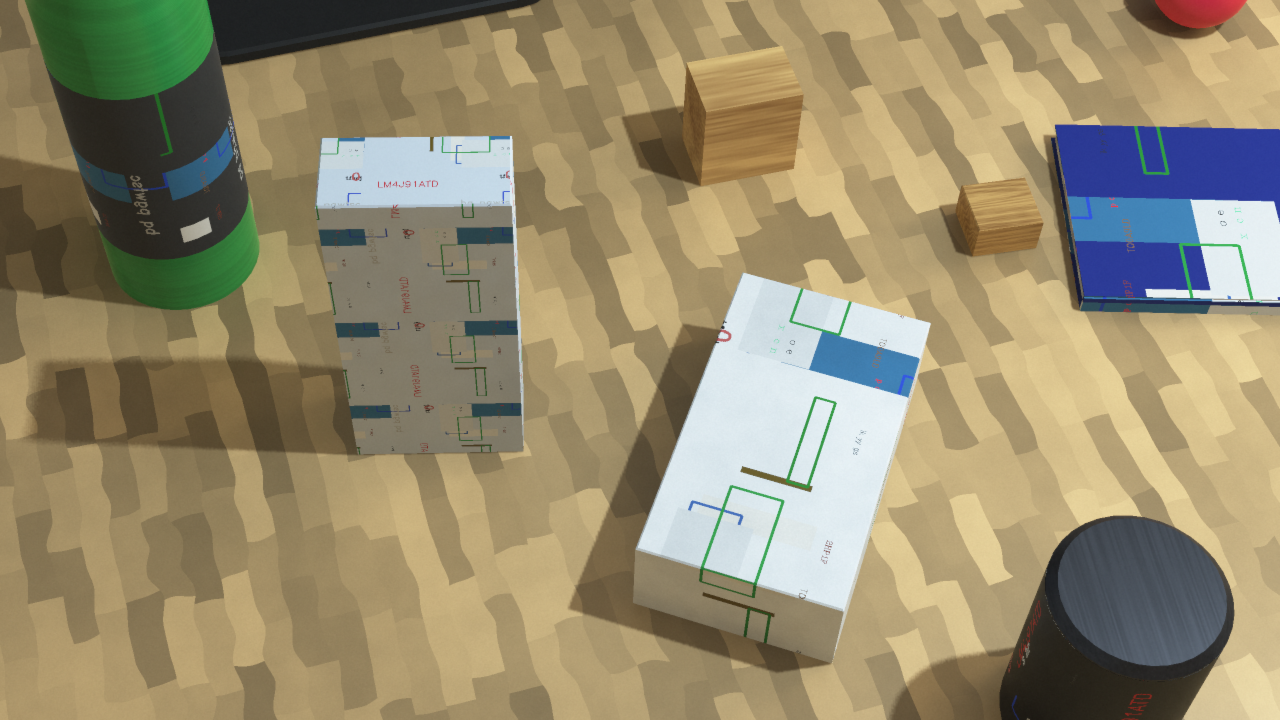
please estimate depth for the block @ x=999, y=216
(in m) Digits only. 0.963
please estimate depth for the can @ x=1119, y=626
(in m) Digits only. 0.721
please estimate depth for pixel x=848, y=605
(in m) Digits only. 0.835
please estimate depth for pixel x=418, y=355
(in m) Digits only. 0.829
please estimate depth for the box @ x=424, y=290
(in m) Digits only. 0.792
